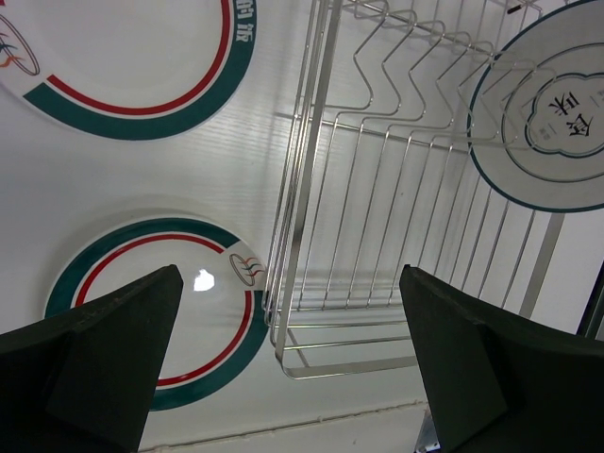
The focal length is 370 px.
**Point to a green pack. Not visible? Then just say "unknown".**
unknown

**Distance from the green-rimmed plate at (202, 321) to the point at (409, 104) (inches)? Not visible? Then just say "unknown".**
12.5

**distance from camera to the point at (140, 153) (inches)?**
12.2

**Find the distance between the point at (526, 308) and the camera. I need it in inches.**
16.6

